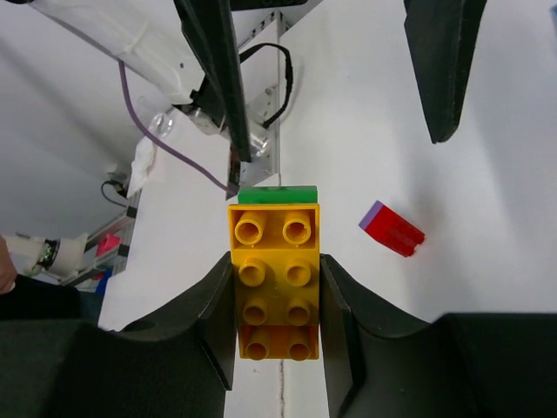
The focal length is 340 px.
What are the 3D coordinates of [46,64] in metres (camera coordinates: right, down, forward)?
(-0.651, -0.405, 0.924)

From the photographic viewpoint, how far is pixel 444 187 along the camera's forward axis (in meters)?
0.354

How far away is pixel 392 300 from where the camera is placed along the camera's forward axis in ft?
1.150

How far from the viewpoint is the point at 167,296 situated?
2.134ft

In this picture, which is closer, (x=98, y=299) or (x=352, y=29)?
(x=352, y=29)

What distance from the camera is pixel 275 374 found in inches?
16.39

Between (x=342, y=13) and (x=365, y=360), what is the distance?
2.114 ft

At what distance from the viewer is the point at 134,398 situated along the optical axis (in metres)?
0.048

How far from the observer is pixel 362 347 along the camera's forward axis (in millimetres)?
68

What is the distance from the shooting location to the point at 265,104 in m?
0.630

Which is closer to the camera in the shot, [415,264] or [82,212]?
[415,264]

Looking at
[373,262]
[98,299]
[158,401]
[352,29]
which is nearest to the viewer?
[158,401]

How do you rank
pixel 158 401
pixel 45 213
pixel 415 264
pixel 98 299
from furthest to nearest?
pixel 45 213
pixel 98 299
pixel 415 264
pixel 158 401

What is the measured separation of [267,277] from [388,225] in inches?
8.52

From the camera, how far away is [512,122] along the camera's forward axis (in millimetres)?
329

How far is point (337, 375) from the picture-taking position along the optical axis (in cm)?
9.4

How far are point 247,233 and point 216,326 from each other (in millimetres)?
38

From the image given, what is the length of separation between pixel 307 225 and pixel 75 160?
1.361 meters

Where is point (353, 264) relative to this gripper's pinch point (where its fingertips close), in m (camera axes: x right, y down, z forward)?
(0.083, 0.038, 0.249)

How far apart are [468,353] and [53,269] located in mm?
1195

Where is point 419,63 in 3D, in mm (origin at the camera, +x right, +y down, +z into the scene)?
(56, -62, 140)

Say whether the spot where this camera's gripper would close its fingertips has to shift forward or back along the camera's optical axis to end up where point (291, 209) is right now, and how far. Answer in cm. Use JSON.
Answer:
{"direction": "back", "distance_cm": 3.1}

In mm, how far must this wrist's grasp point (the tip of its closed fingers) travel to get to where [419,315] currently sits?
235

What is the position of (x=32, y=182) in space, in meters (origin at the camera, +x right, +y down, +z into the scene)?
(-0.923, -0.113, 1.239)

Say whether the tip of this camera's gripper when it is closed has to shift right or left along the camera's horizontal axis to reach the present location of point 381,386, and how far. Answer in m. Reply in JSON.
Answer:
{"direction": "right", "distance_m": 0.019}

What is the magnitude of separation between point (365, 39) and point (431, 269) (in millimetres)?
371

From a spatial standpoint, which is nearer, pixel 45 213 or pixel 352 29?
pixel 352 29
